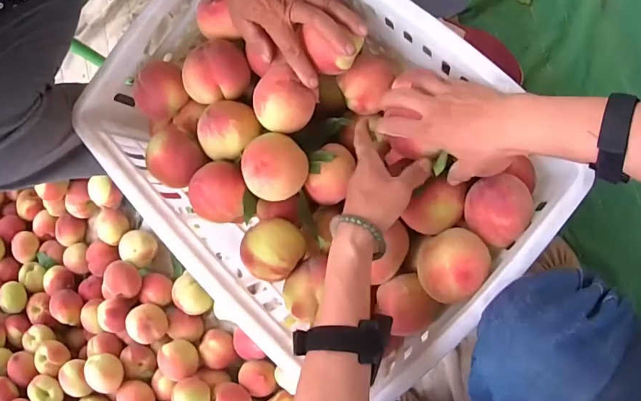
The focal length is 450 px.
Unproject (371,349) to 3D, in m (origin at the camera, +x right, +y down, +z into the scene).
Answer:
(0.044, 0.121, 0.346)

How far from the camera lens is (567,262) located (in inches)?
24.33

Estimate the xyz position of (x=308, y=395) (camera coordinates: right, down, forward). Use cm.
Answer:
(-0.5, 14.6, 30.9)

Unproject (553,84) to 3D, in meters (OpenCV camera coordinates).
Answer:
(0.392, -0.177, 0.646)

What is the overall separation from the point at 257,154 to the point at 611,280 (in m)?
0.62

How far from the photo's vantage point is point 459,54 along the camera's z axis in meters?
0.41

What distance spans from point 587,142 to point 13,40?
58.1 cm

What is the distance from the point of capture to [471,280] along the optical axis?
0.41 meters

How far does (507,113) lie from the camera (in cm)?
32.3

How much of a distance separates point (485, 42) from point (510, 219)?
1.196ft

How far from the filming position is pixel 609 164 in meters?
0.27

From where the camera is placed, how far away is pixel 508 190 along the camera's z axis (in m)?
0.42

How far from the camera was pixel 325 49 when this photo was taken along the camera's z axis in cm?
44.8

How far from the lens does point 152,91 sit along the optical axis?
1.681ft

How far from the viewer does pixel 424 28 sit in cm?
41.1

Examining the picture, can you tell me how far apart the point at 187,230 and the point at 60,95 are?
0.811 feet
